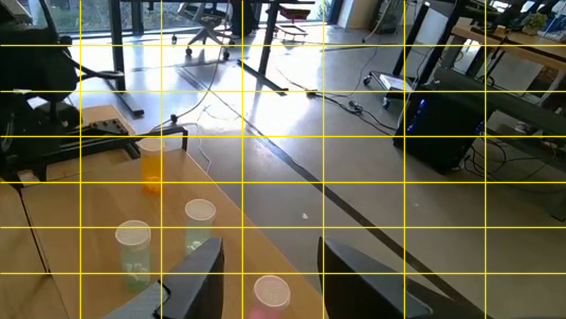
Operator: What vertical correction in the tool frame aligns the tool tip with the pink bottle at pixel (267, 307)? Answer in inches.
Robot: Down: 4 inches
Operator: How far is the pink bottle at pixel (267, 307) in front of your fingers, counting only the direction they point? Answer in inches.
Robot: 4 inches
